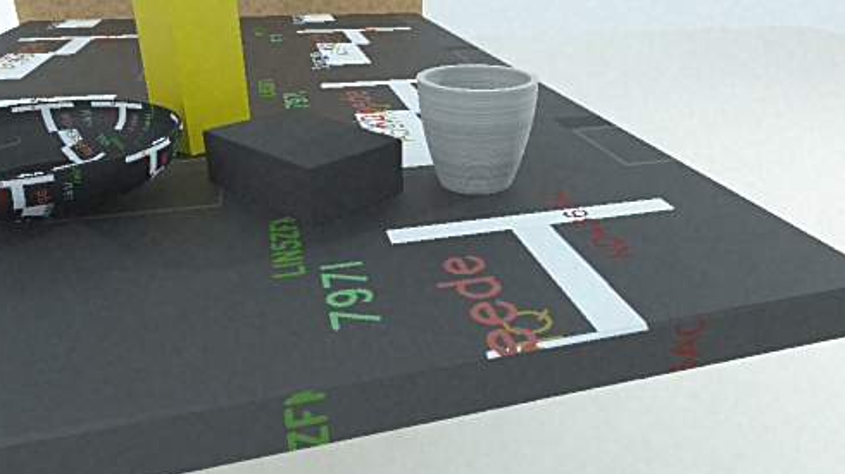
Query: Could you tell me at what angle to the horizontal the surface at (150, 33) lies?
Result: Approximately 90 degrees.
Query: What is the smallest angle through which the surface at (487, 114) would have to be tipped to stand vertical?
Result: Approximately 6 degrees.
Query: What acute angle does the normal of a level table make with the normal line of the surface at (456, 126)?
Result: Approximately 82 degrees.
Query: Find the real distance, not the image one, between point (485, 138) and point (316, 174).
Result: Approximately 10 cm.
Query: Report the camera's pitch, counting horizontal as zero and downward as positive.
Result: Approximately 26 degrees.
